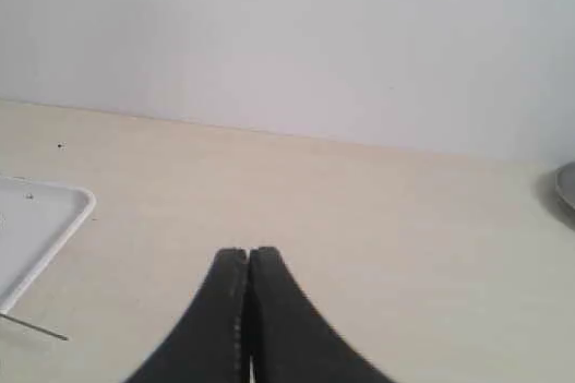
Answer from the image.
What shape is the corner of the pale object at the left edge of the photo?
Rounded

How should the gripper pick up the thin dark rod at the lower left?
Close the fingers gently across its thin width, near the end that sticks out over the table.

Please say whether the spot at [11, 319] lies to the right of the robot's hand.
no

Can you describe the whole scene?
A gripper's dark fingers point out over a mostly empty, light tan tabletop with a pale wall behind it. A whitish tray and a thin dark rod are partly in view on the left, and part of a grey rounded object shows at the right edge. There is also a tiny dark speck on the table near the upper left.

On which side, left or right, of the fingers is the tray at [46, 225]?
left

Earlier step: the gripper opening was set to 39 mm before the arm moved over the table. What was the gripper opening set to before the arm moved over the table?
The gripper opening was set to 39 mm.

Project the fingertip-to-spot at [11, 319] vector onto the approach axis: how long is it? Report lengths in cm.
20.9

